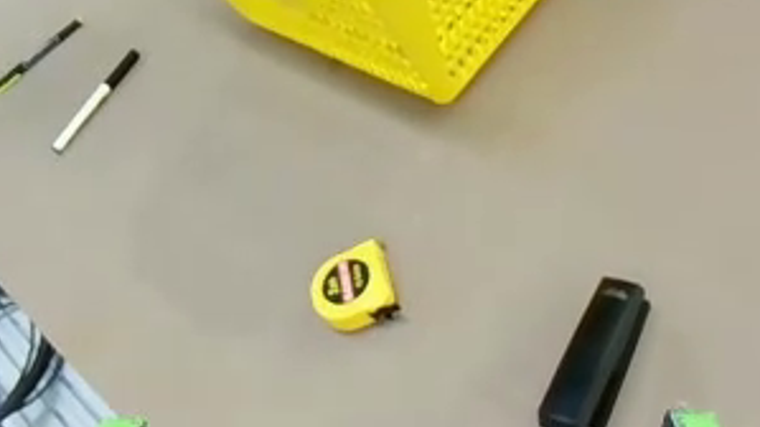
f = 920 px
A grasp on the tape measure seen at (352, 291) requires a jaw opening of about 62 millimetres.
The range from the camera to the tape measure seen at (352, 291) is 663 millimetres.
